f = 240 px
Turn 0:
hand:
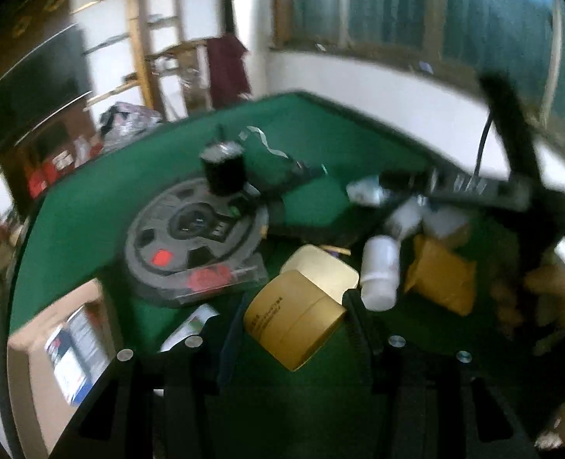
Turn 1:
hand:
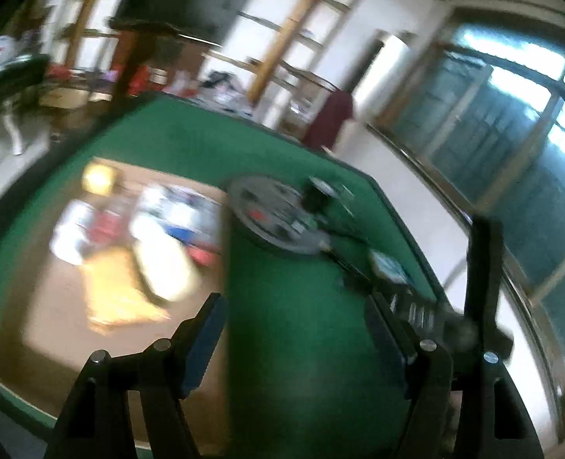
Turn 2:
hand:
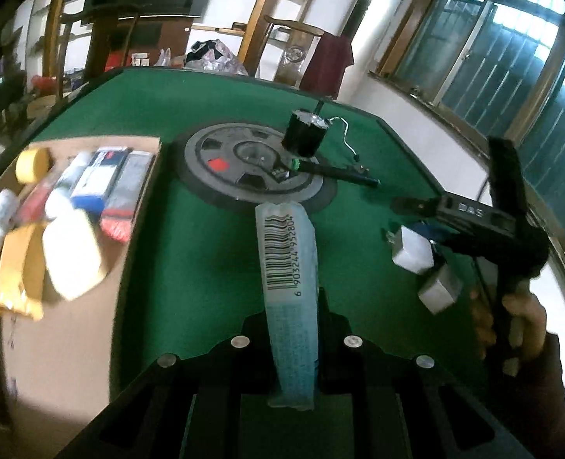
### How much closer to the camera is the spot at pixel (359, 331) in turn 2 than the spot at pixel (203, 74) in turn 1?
158.5 cm

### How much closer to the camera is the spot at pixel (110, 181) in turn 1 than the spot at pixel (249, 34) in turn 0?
115.1 cm

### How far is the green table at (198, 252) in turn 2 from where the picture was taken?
18.7 cm

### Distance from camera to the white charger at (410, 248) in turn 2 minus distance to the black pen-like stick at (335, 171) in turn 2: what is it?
-8.3 cm

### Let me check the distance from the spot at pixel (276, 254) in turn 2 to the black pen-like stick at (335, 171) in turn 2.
27.4 cm

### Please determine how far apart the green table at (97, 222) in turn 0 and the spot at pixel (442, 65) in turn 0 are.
132.1 cm

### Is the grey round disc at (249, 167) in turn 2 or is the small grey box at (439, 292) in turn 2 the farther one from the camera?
the grey round disc

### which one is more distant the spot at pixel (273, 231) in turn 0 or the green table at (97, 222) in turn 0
the green table at (97, 222) in turn 0

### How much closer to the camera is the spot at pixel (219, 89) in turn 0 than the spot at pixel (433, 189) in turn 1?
26.0 cm

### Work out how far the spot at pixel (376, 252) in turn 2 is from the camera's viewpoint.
25.3 cm

